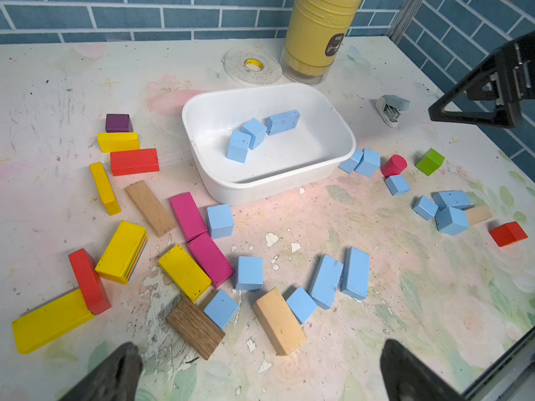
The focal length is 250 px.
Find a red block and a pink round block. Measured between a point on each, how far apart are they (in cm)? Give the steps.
Red block: pixel (81, 260), depth ≈ 25.2 cm
Pink round block: pixel (395, 165), depth ≈ 42.0 cm
Difference across the image ≈ 42.9 cm
Depth difference = 42.0 - 25.2 = 16.8 cm
Total distance = √(difference across the image² + depth difference²) = √(42.9² + 16.8²) = 46.1 cm
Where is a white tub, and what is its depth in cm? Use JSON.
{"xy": [297, 156], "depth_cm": 41.9}
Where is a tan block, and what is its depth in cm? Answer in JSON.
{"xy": [282, 328], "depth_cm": 26.1}
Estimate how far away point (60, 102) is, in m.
0.38
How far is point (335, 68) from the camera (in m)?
0.59
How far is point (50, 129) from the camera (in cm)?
35.0
